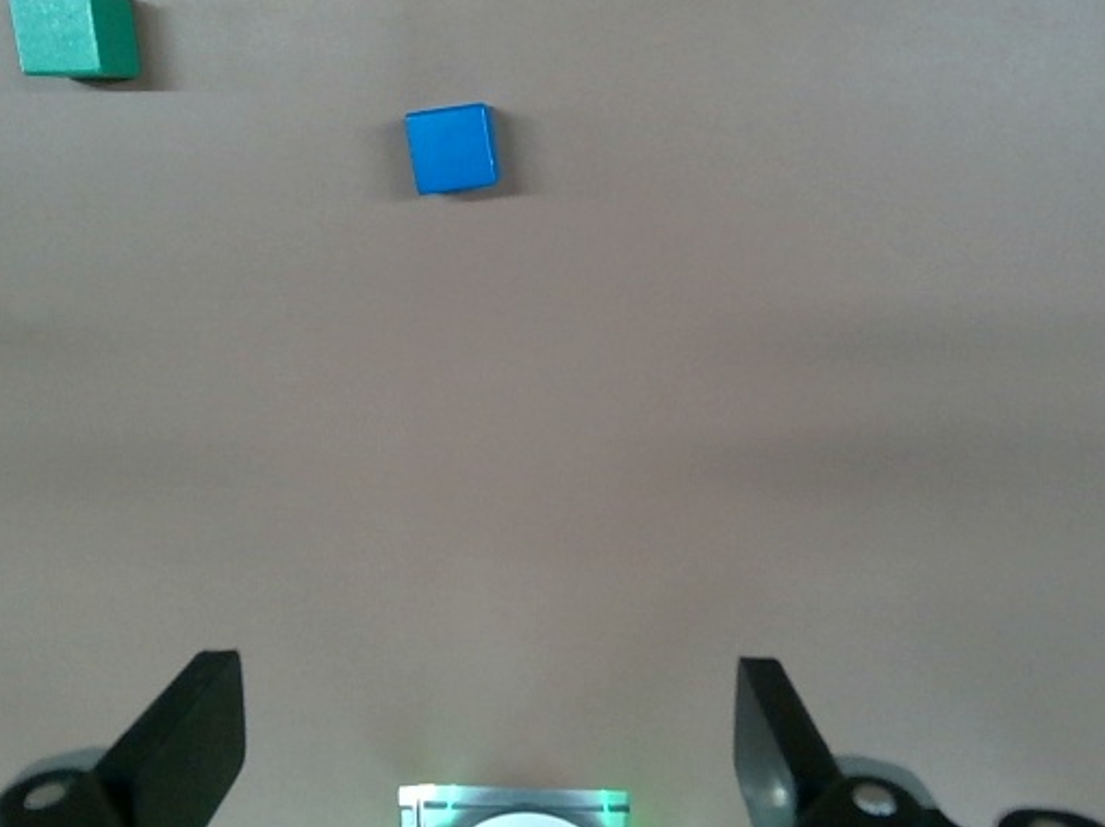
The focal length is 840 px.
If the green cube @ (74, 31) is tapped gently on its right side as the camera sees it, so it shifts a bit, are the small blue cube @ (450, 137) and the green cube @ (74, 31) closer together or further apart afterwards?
further apart

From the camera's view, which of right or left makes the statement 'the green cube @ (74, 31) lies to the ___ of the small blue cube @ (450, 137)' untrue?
right

